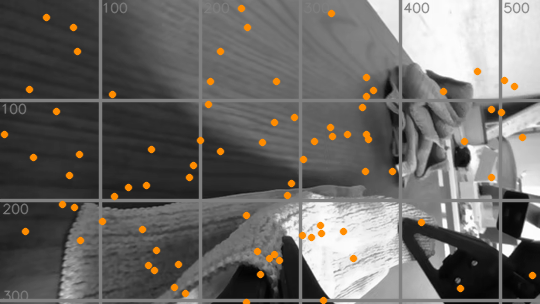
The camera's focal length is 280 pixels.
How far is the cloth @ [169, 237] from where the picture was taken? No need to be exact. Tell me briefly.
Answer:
The cloth @ [169, 237] appears at a camera distance of 137mm.
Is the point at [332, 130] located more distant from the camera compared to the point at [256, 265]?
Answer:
Yes.
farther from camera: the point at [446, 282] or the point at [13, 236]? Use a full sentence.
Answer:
Between the point at [446, 282] and the point at [13, 236], the object deeper in the scene is the point at [446, 282].
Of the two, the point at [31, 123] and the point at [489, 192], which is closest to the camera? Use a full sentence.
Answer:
Out of the point at [31, 123] and the point at [489, 192], closest to the camera is the point at [31, 123].
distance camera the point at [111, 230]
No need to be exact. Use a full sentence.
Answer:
From where the picture was taken, the point at [111, 230] is about 118mm away.
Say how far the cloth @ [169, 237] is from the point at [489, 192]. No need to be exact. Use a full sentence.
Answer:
The distance of the cloth @ [169, 237] from the point at [489, 192] is about 1937mm.
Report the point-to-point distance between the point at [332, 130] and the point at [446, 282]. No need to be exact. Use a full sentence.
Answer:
The actual distance between the point at [332, 130] and the point at [446, 282] is close to 177mm.
